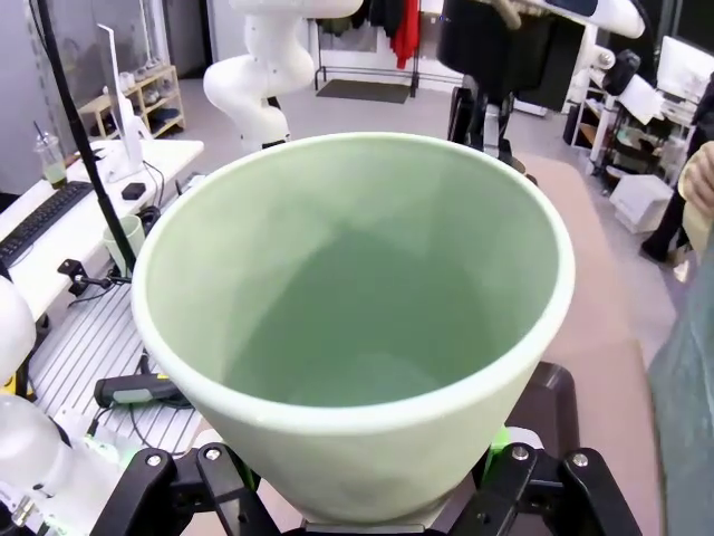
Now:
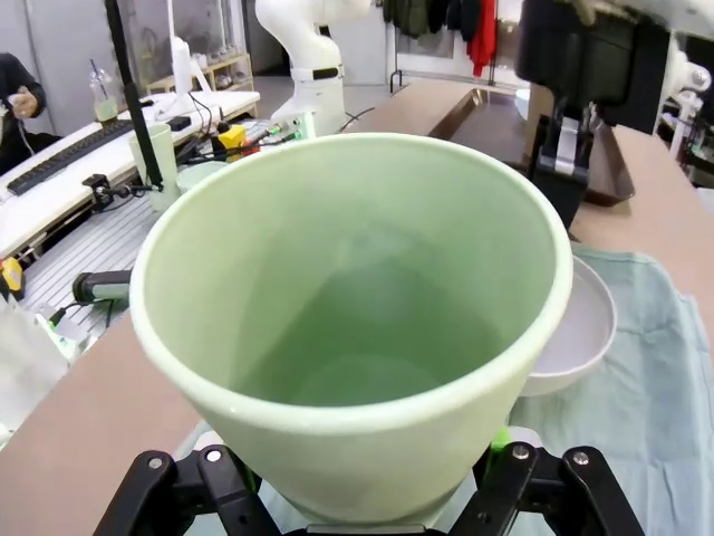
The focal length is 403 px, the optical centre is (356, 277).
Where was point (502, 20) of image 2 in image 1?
[425, 12]
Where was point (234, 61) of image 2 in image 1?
[160, 75]
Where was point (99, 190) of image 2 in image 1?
[78, 279]
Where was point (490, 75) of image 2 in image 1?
[414, 66]
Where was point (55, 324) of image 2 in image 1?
[92, 434]
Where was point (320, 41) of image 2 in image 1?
[269, 118]
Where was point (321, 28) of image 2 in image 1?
[268, 100]
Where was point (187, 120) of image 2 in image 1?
[142, 186]
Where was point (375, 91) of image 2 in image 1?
[302, 90]
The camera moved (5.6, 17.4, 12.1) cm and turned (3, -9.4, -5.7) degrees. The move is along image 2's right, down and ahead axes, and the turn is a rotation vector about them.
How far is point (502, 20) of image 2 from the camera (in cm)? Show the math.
Same point in image 1: (425, 12)
Lens distortion: too large to triangulate
Depth by eye ≈ 326.7 cm
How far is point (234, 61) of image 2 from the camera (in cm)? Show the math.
Same point in image 1: (160, 75)
Lens distortion: too large to triangulate
Depth by eye ≈ 301.8 cm
